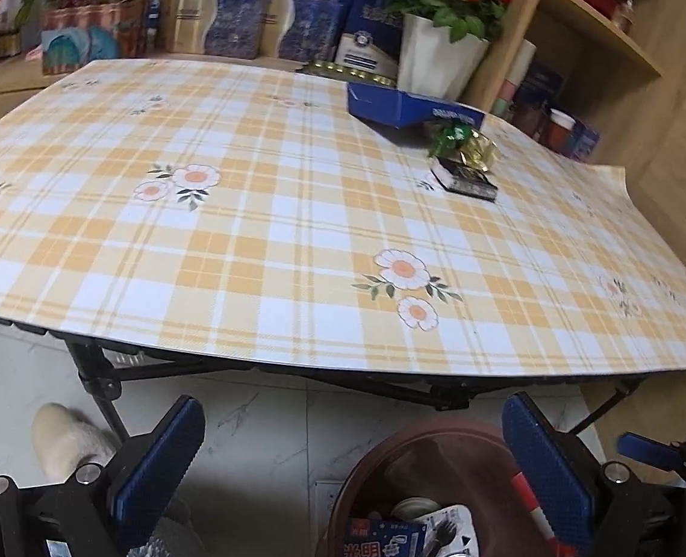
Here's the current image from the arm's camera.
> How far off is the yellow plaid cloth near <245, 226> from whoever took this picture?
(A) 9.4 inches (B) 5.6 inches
A
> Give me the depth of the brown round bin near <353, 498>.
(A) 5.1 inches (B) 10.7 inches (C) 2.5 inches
B
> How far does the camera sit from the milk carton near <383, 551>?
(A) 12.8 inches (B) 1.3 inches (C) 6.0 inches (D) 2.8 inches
A
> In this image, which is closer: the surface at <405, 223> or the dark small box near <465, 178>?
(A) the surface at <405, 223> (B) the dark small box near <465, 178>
A
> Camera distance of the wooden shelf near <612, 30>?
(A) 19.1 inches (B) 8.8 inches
A
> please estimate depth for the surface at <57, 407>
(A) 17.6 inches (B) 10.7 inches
A
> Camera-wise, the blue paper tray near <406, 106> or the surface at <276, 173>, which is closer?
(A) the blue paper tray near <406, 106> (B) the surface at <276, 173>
B
